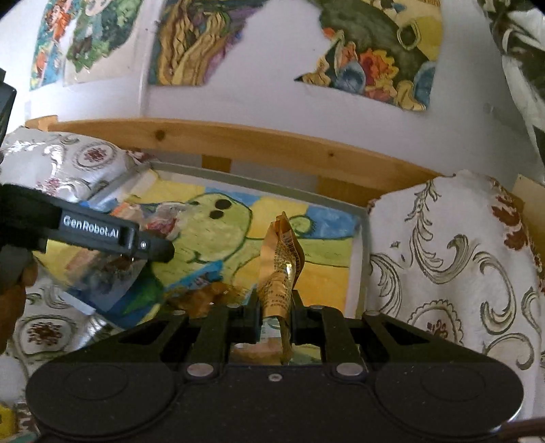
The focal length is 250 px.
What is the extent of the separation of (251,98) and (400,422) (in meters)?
0.455

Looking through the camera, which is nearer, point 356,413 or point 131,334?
point 356,413

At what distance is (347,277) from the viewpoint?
26.1 cm

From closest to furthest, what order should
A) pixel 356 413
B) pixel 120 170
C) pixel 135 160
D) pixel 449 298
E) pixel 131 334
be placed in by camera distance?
pixel 356 413 → pixel 131 334 → pixel 449 298 → pixel 120 170 → pixel 135 160

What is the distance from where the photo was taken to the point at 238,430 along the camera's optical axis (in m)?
0.037

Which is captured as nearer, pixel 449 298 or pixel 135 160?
pixel 449 298

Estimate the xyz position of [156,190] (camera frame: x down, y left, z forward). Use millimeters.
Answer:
(-69, 183, 360)

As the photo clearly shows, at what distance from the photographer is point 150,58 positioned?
366mm

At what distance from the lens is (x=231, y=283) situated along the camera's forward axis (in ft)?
0.801

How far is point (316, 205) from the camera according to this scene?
0.336 metres

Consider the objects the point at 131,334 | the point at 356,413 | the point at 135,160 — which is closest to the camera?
the point at 356,413

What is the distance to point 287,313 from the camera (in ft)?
0.372

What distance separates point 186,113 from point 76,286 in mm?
365

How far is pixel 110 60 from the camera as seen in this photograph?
36.9 centimetres

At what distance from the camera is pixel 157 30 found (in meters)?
0.337

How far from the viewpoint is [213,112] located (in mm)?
413

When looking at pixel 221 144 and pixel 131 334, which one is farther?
pixel 221 144

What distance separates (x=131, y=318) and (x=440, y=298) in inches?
10.72

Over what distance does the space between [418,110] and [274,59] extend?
26.4 cm

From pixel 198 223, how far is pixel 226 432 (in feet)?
0.968

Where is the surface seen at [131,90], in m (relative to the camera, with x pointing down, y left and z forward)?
(-0.298, 0.295, 0.400)

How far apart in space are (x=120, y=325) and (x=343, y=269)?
0.749ft

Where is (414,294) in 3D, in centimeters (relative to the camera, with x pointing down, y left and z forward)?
(5.6, -13.1, 21.1)
